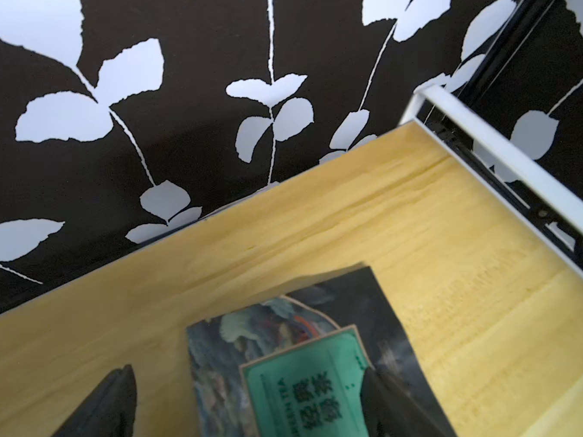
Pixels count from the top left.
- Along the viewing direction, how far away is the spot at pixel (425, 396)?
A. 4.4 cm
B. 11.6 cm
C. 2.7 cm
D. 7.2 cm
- B. 11.6 cm
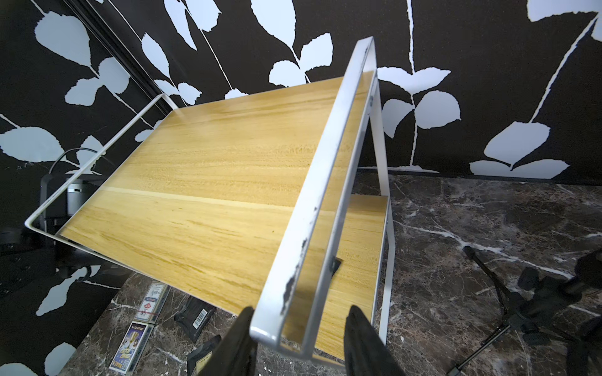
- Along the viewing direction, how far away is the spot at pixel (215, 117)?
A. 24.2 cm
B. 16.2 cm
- A. 24.2 cm
